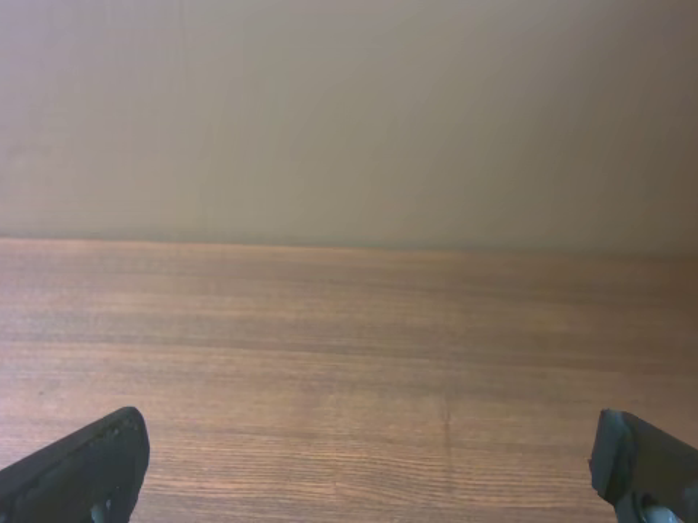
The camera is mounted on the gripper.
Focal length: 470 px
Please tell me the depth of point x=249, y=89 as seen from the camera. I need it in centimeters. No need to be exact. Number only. 57
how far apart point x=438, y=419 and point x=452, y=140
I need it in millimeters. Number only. 360
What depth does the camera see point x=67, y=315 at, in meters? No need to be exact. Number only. 0.48
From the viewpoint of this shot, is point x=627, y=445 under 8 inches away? Yes.
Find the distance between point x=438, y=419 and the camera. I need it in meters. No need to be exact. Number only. 0.35
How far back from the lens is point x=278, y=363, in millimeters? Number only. 412
